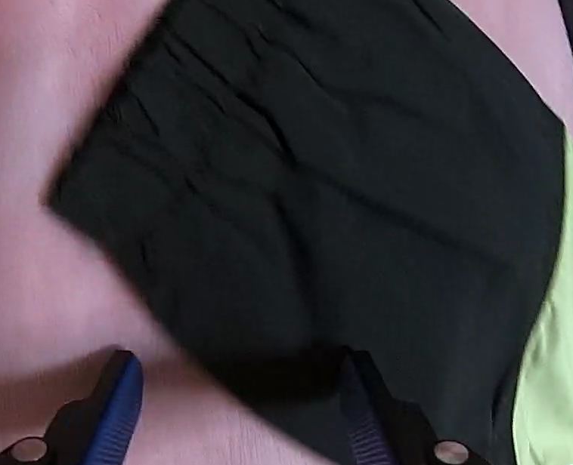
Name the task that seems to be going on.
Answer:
Handling or folding clothing
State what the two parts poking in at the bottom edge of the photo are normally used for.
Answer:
Gripping and holding things
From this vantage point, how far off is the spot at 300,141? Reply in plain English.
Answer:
Around 13.0 centimeters.
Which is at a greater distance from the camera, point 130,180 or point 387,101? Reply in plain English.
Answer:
I think point 387,101.
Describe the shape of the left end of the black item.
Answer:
It has a fairly straight edge that meets the lower side at a pointed corner.
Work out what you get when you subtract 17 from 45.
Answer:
Subtracting 17 from 45 gives 28.
